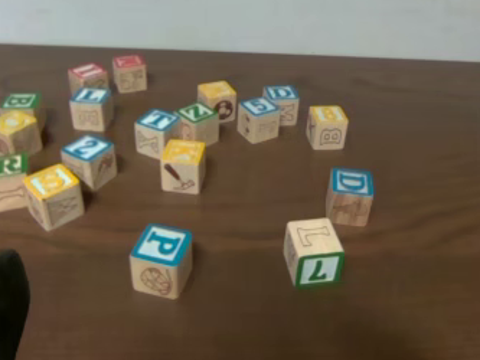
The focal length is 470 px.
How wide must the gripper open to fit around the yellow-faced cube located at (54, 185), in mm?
Around 39 millimeters, I'd say.
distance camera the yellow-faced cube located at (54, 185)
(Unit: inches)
12.6 inches from the camera.
